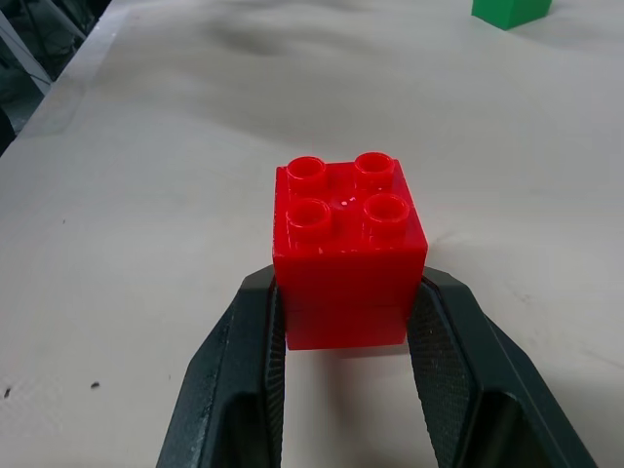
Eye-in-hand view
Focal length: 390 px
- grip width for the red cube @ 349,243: 0.030 m
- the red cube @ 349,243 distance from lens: 0.077 m
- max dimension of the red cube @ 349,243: 0.046 m
